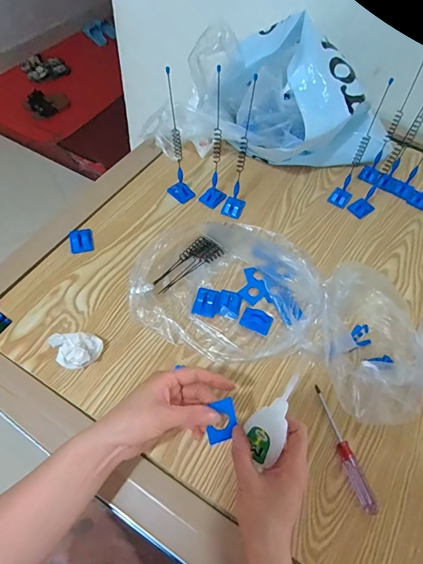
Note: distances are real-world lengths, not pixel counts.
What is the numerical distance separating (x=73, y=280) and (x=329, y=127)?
48.3 cm

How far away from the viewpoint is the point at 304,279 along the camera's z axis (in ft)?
1.81

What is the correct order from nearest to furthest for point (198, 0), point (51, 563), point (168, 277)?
point (51, 563)
point (168, 277)
point (198, 0)

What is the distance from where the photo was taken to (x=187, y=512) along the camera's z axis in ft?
1.37

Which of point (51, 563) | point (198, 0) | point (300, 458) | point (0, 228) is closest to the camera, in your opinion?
point (300, 458)

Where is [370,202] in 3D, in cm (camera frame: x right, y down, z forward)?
(30.7, -15.3, 71.1)

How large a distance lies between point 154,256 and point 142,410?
9.00 inches

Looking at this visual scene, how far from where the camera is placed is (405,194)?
0.72 meters

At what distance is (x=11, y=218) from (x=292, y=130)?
1.59 meters

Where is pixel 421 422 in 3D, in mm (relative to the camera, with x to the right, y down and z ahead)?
(277, 186, 484)

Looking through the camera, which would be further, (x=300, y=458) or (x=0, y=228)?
(x=0, y=228)

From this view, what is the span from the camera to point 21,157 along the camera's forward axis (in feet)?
6.11

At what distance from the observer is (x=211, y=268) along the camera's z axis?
586 millimetres

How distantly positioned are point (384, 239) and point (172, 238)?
0.38m

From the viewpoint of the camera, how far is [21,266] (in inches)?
22.57

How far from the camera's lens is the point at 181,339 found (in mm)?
513

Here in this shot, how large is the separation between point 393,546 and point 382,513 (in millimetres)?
32

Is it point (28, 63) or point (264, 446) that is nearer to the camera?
point (264, 446)

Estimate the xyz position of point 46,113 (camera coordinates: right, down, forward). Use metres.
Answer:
(-0.930, -0.952, 2.082)

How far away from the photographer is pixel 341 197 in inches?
27.40

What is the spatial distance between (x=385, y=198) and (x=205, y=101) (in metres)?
0.40

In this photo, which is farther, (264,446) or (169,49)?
(169,49)

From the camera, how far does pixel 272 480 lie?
0.34 metres
